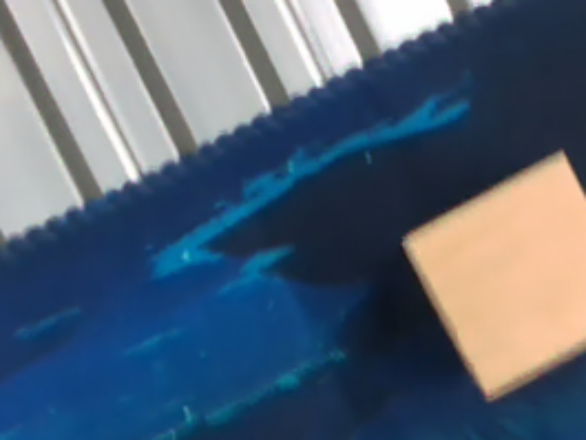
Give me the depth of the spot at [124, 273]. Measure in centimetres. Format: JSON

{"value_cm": 39.9}

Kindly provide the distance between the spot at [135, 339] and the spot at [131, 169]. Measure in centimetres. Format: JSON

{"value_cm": 6.6}

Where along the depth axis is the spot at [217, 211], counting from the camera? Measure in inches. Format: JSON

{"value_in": 15.6}

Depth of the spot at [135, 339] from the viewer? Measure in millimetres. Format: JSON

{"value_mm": 398}

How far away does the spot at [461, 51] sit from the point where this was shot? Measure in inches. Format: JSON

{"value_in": 15.4}

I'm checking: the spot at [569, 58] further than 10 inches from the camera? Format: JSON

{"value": true}

